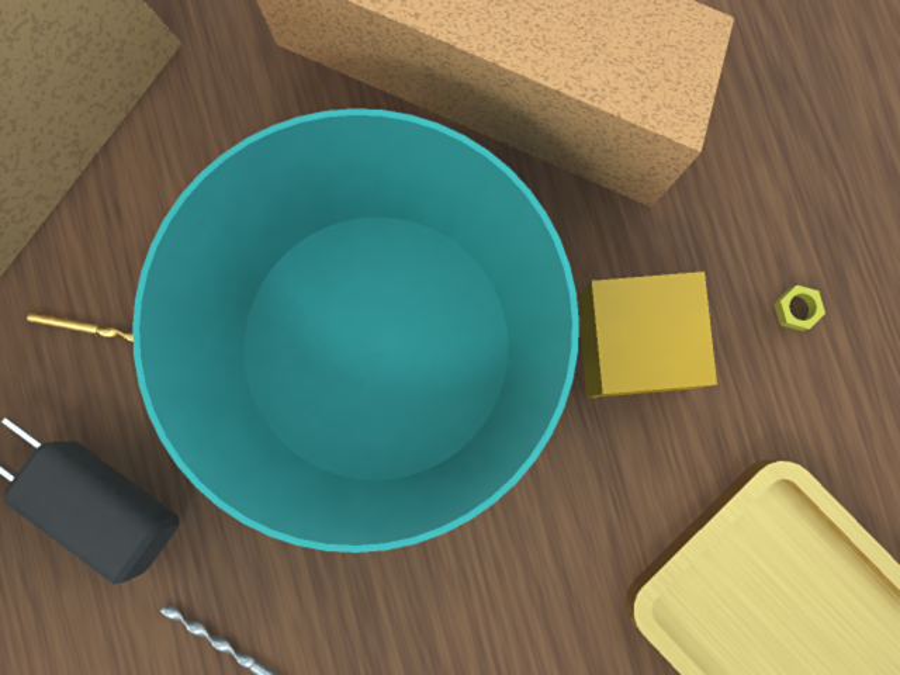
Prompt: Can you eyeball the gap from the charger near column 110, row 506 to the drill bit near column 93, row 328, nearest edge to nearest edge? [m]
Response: approximately 0.03 m

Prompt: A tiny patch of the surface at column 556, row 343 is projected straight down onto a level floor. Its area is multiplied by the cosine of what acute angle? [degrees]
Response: approximately 81°

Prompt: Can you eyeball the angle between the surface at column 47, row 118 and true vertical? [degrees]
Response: approximately 16°

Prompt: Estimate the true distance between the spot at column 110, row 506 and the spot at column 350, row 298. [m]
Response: approximately 0.10 m

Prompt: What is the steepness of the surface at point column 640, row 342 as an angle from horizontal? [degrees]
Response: approximately 0°

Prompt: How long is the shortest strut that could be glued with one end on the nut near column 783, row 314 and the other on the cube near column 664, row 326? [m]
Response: approximately 0.03 m

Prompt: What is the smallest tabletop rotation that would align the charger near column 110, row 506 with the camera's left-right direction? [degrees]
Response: approximately 35°

